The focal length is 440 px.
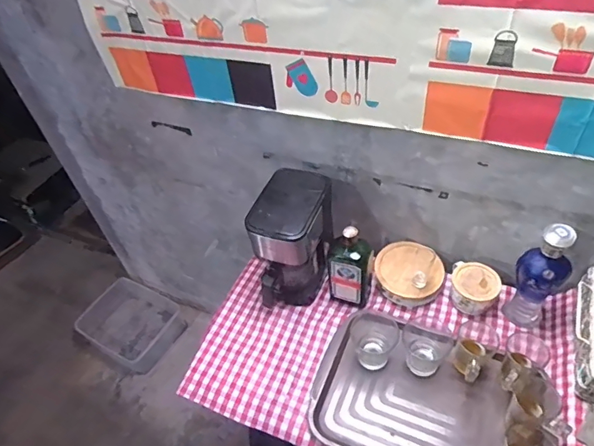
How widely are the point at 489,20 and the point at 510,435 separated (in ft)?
2.116

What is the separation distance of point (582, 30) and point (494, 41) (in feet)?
0.369

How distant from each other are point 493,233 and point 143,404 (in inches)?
52.64

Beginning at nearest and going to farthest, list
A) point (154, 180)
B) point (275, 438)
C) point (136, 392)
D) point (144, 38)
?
point (275, 438)
point (144, 38)
point (154, 180)
point (136, 392)

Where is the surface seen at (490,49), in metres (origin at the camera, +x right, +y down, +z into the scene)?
(0.302, -0.269, 0.681)

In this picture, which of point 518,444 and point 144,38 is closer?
point 518,444

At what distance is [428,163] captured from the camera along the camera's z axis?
865mm

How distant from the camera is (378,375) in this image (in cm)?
88.9

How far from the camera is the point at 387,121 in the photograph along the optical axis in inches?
33.15

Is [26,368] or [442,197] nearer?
[442,197]

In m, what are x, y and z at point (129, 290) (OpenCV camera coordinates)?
(-0.683, 0.273, 1.782)

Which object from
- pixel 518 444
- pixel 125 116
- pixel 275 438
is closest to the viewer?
pixel 518 444

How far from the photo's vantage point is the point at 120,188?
1362 millimetres

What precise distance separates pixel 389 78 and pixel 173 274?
1.143 metres

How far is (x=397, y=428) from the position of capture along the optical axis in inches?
32.47

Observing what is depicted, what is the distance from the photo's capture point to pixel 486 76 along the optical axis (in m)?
0.714

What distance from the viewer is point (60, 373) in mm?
1701

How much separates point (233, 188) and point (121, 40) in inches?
16.87

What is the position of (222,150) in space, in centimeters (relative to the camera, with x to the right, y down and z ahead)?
(-18.4, -17.8, 108.0)

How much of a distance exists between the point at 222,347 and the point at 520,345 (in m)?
0.625

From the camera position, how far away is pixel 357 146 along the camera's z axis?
0.909 m

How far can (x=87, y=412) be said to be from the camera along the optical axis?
1582 millimetres

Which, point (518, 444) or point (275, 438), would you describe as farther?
point (275, 438)
